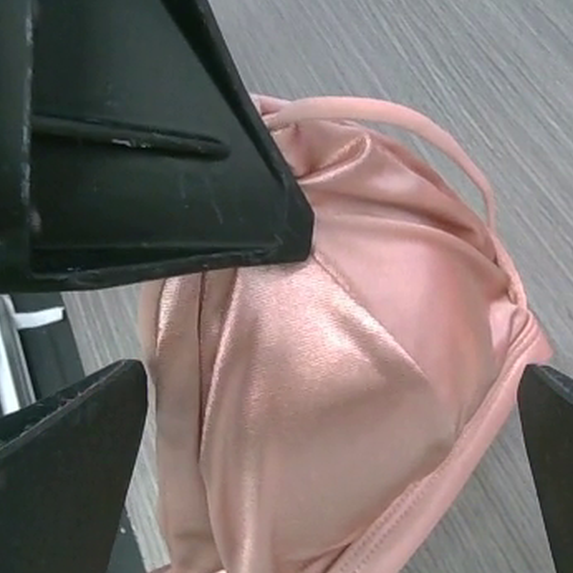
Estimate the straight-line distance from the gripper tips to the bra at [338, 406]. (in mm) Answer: 12 millimetres
